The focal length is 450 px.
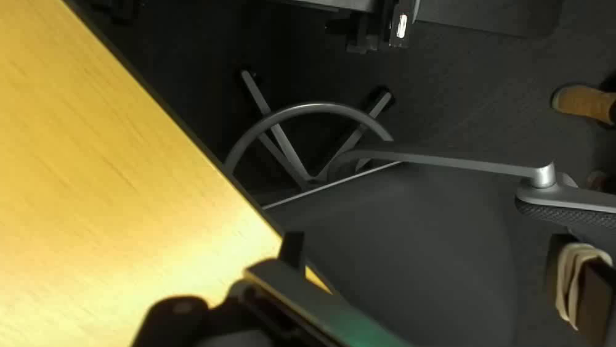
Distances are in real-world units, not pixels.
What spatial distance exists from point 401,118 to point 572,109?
1.828ft

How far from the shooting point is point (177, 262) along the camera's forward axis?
33.3 centimetres

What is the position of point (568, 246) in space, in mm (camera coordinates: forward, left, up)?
(143, -86, -24)

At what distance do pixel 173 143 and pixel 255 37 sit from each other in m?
0.90

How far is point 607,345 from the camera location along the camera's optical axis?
0.273 ft

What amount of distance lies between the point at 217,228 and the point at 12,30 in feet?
0.56

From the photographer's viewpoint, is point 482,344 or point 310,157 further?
point 310,157

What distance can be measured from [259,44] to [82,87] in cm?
91.1

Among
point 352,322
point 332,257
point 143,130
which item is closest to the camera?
point 352,322

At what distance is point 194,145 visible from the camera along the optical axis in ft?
1.02

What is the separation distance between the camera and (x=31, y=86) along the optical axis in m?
0.28

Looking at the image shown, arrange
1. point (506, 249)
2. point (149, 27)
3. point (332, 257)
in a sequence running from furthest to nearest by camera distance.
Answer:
point (149, 27)
point (506, 249)
point (332, 257)

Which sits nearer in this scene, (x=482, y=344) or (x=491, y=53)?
(x=482, y=344)

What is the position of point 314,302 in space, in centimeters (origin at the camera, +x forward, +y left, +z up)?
(10.0, -0.2, -2.9)

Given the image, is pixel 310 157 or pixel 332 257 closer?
pixel 332 257

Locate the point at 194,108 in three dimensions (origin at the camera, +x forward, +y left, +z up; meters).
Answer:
(1.173, 0.285, 0.165)

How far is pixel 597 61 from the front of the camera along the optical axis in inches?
53.51

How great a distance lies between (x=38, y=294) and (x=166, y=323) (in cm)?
27.2

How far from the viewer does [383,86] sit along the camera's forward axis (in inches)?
48.79

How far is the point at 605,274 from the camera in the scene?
0.12 meters

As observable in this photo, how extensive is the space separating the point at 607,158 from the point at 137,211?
1622 mm

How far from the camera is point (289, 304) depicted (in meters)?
0.10

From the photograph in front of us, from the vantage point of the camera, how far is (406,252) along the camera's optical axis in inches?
23.74
